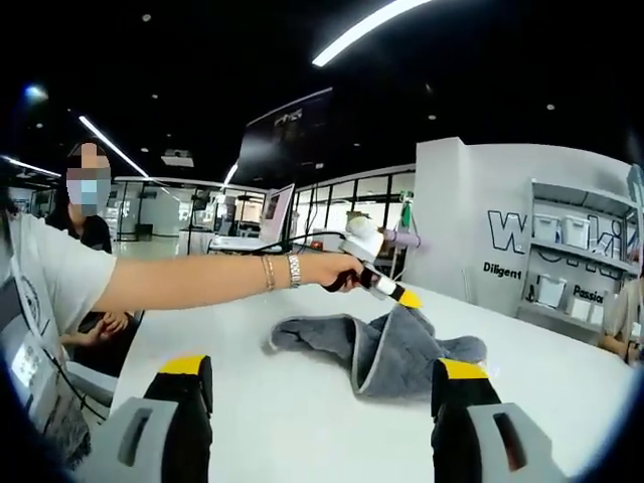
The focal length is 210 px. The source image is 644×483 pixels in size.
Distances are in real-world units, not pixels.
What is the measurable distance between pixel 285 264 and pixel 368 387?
0.234 m

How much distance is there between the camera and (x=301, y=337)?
35.9 centimetres

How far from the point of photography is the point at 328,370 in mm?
291

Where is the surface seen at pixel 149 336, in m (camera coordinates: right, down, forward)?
(-0.294, 0.138, 0.250)

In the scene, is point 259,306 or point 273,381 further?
point 259,306

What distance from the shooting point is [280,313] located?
49.4 cm

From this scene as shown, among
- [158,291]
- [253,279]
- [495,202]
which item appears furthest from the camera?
[495,202]

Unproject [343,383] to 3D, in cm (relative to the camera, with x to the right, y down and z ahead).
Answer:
(3.2, 18.4, 26.1)

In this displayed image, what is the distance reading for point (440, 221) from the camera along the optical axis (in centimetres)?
222.6

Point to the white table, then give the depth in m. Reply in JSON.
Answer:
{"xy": [303, 404], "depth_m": 0.212}

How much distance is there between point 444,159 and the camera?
7.026ft

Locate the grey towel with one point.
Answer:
[388,347]

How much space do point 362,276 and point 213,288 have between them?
0.861ft

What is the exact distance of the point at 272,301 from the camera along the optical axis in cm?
56.8

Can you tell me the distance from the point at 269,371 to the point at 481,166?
2742 mm

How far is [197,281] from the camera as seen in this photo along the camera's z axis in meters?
0.270

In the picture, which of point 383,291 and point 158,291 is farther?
point 383,291

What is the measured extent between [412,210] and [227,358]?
8.917ft

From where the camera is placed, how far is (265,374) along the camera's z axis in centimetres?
25.6
